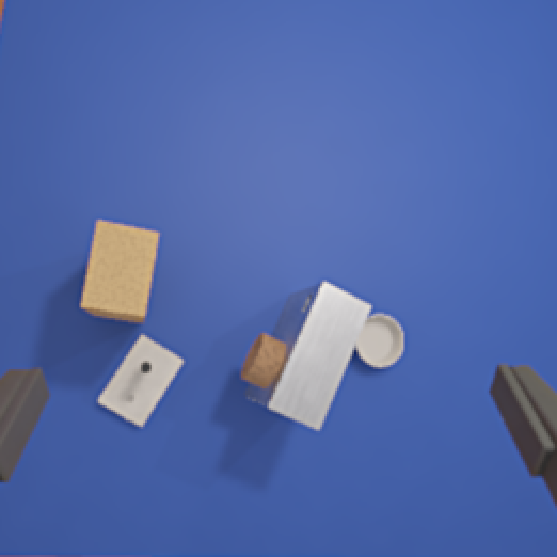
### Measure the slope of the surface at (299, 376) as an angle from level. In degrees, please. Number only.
0

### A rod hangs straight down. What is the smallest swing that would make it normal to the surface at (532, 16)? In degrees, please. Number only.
0

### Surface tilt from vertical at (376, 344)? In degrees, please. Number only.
89

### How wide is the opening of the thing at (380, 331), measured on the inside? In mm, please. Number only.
53

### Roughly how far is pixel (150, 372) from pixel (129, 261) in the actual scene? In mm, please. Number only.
138

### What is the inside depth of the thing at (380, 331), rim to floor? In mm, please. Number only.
15

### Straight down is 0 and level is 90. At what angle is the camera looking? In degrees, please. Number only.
16

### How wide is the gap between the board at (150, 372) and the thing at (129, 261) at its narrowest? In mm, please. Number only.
12

